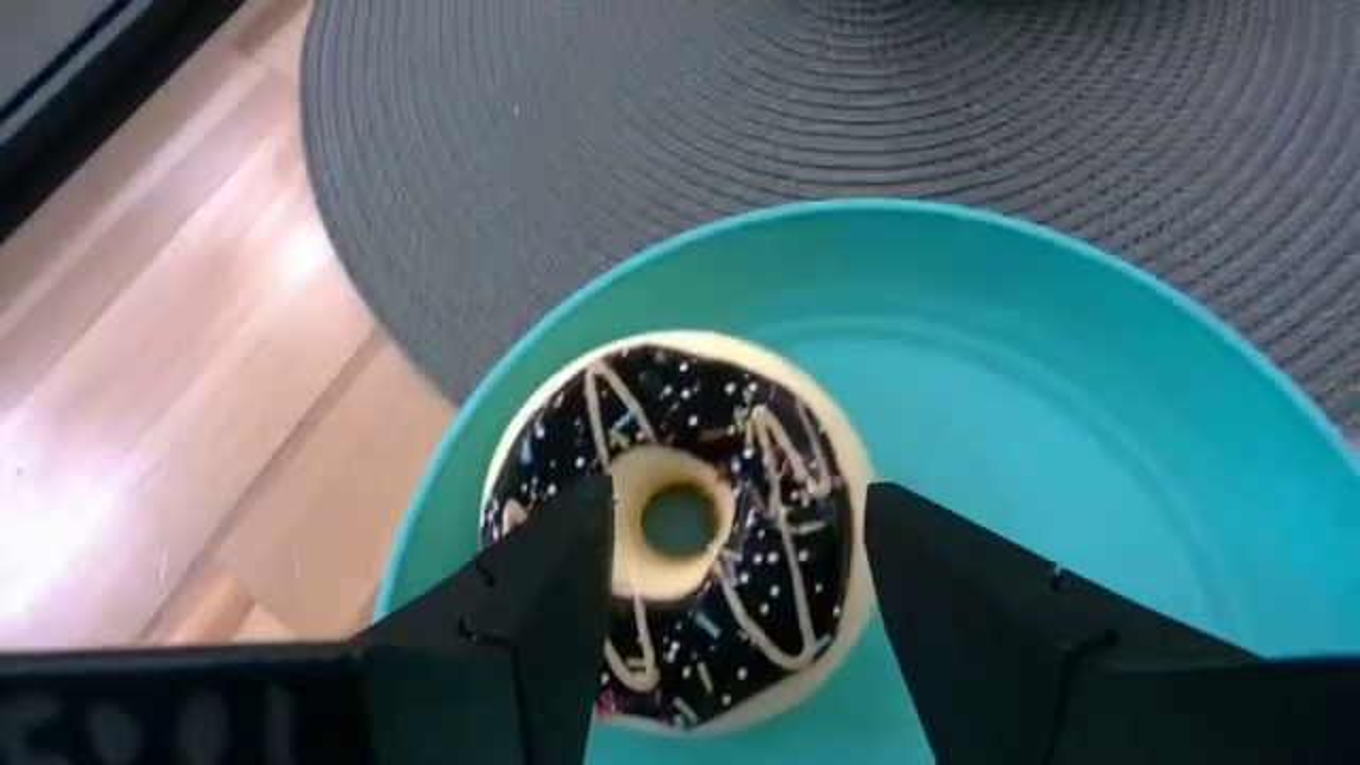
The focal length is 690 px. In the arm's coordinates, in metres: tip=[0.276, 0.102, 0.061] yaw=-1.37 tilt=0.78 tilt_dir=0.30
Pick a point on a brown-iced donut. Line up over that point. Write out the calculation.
Brown-iced donut: pixel (678, 530)
Where the gripper would land: (751, 540)
Error right in the image ≈ -0.015 m
Error up in the image ≈ 0.005 m
Image right, in the arm's axes = (cos(yaw), sin(yaw)) = (cos(-1.37), sin(-1.37)) = (0.199, -0.980)
Image up, in the arm's axes = (-sin(yaw), cos(yaw)) = (0.980, 0.199)
Move = error right · image right + error up · image up = -0.015 · (0.199, -0.980) + 0.005 · (0.980, 0.199) = (0.002, 0.016) m
Goal = tip + move = (0.276, 0.102) + (0.002, 0.016) = (0.278, 0.118) m
Length of the move = √(0.002² + 0.016²) = 0.016 m
Lined up before moving (within 0.02 m)? 0.016 < 0.02, so yes
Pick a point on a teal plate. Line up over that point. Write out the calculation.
Teal plate: pixel (1106, 426)
Where the gripper would land: (751, 540)
Error right in the image ≈ 0.080 m
Error up in the image ≈ 0.029 m
Image right, in the arm's axes = (cos(yaw), sin(yaw)) = (cos(-1.37), sin(-1.37)) = (0.199, -0.980)
Image up, in the arm's axes = (-sin(yaw), cos(yaw)) = (0.980, 0.199)
Move = error right · image right + error up · image up = 0.080 · (0.199, -0.980) + 0.029 · (0.980, 0.199) = (0.044, -0.073) m
Goal = tip + move = (0.276, 0.102) + (0.044, -0.073) = (0.320, 0.029) m
Length of the move = √(0.044² + (-0.073)²) = 0.085 m
Lined up before moving (within 0.02 m)? 0.085 ≥ 0.02, so no
